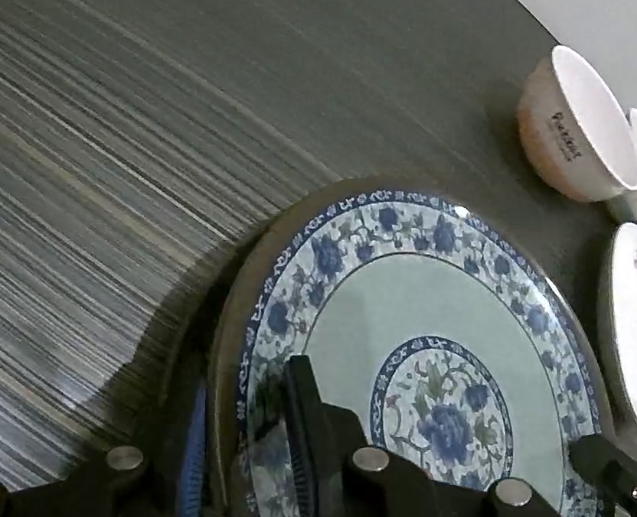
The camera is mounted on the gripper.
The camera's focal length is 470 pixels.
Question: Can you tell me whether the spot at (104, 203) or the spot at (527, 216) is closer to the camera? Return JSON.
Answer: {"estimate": "spot at (104, 203)"}

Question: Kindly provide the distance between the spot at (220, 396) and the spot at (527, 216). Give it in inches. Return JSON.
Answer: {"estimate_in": 10.0}

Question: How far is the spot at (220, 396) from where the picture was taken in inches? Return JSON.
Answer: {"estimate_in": 4.4}

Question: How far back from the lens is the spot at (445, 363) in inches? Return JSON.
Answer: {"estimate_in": 7.4}

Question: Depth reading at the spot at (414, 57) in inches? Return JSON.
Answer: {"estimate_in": 11.5}

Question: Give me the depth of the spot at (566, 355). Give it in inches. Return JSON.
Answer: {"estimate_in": 8.2}

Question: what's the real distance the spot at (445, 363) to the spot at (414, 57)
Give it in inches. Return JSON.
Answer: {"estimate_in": 8.0}

